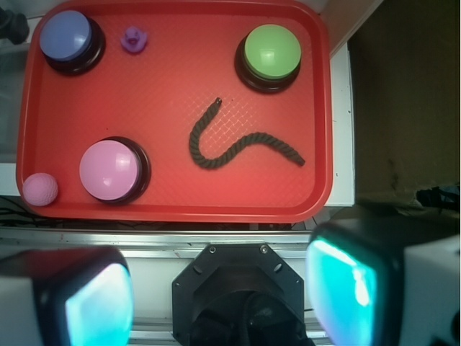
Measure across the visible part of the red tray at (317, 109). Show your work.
Real size ~ 40.5 cm
Opposite edges: (21, 112), (330, 112)
Size in the image = 330 - 21 = 309 px
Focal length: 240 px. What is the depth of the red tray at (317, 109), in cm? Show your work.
Distance from the camera = focal length * real size / size in the image = 240 * 40.5 / 309 = 31.5 cm
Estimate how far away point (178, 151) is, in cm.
30.7
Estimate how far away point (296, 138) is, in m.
0.31
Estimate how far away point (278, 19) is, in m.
0.32
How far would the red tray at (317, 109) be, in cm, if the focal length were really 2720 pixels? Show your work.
Distance from the camera = focal length * real size / size in the image = 2720 * 40.5 / 309 = 356.5 cm
